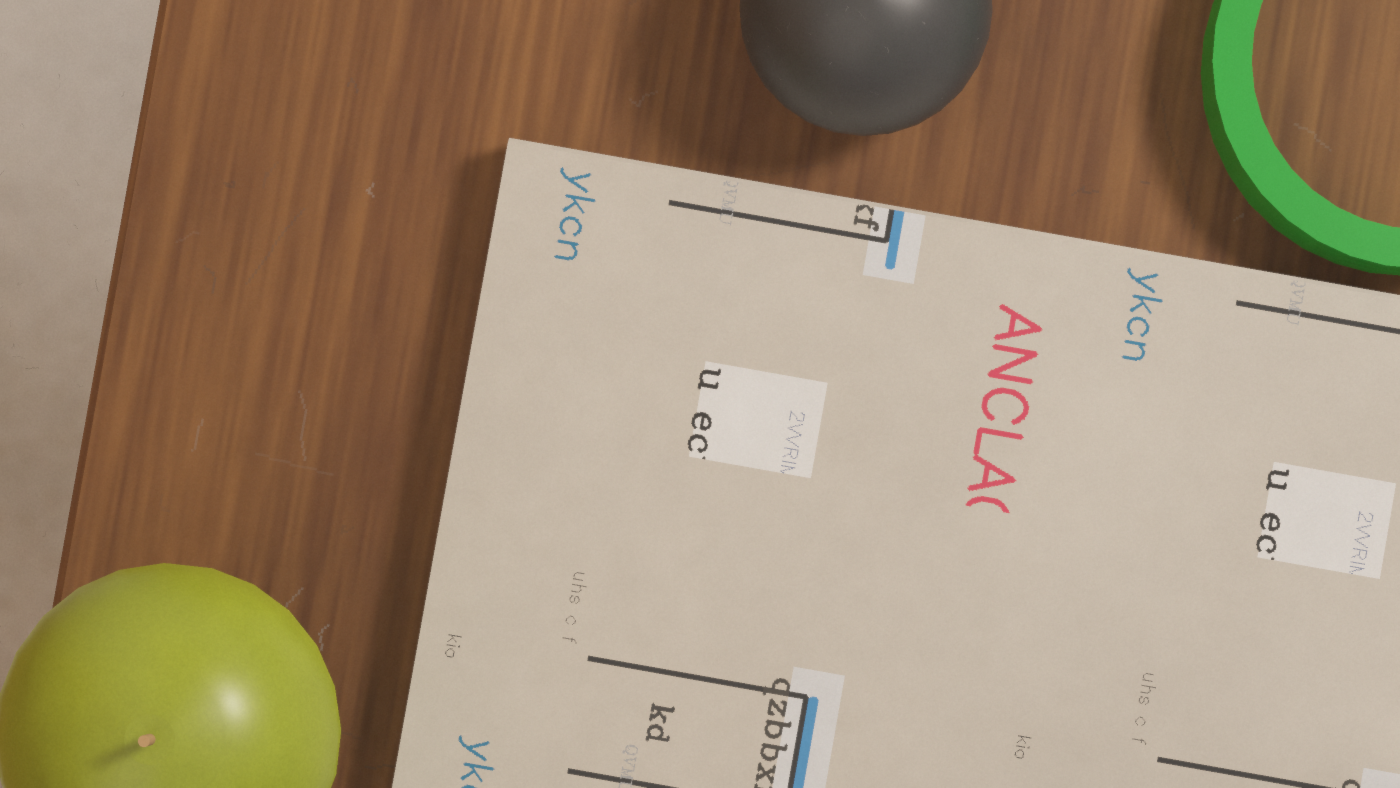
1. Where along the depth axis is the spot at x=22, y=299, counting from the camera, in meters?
1.707
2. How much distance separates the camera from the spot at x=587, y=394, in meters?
1.021
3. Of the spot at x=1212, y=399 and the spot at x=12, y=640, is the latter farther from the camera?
yes
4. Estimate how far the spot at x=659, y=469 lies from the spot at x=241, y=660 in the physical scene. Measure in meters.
0.109
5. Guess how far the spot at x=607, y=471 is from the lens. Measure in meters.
1.020
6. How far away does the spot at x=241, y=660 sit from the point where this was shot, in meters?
0.972
